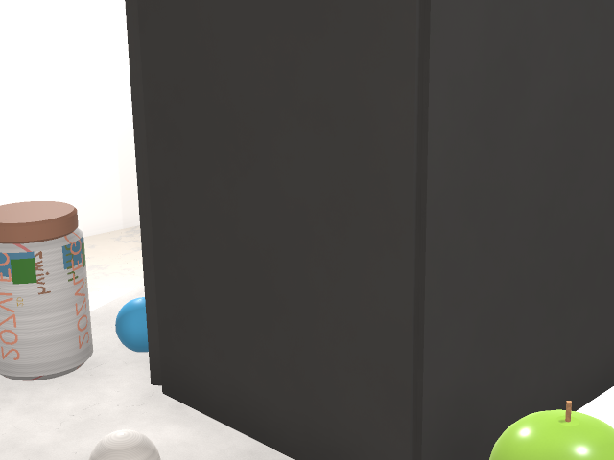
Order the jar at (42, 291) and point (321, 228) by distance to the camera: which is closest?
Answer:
Point (321, 228)
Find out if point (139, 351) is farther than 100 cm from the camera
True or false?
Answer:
False
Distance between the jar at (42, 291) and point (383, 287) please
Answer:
~28.5 cm
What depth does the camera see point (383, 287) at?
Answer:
~45.5 cm
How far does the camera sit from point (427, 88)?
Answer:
~41.8 cm
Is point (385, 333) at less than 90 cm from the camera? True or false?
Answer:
True
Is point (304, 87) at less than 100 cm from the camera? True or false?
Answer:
True
